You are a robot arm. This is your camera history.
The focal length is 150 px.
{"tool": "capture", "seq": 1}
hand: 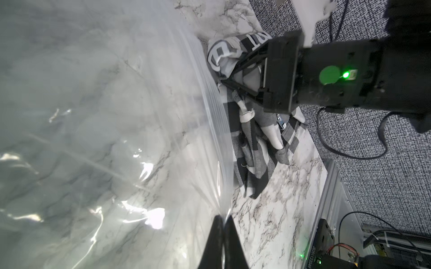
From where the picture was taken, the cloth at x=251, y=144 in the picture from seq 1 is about 21.3 cm away.
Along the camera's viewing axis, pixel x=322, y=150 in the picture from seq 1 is 50.7 cm out.
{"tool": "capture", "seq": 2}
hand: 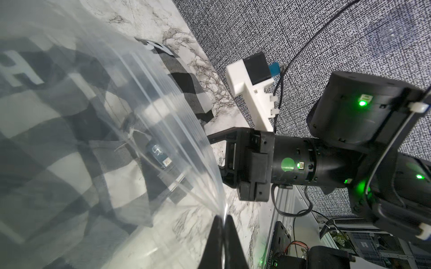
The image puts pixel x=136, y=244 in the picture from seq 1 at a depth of 14.5 cm.
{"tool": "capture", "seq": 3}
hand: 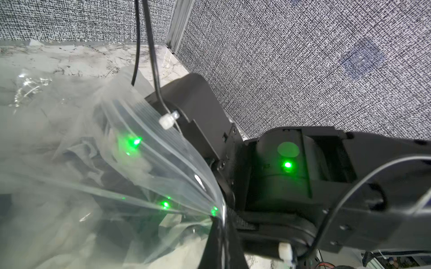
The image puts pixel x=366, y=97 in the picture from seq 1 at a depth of 12.3 cm.
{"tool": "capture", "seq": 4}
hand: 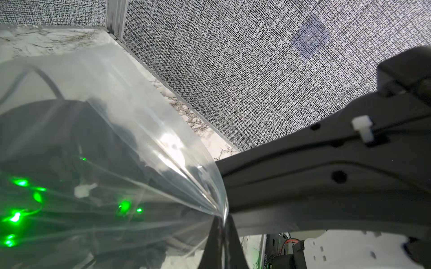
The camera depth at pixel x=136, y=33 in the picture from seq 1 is 18.0 cm.
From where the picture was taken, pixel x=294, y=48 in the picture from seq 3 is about 40.6 cm away.
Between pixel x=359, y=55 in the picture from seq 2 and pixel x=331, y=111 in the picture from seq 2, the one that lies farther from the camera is pixel x=359, y=55 in the picture from seq 2.
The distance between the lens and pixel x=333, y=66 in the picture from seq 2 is 36.1 cm.
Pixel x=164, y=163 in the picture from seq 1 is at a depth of 17.4 cm.
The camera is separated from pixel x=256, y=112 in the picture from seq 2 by 15.9 cm.
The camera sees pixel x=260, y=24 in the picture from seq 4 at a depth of 37.4 cm.
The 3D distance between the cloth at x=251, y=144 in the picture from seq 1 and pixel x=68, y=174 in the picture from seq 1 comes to 19.4 cm.
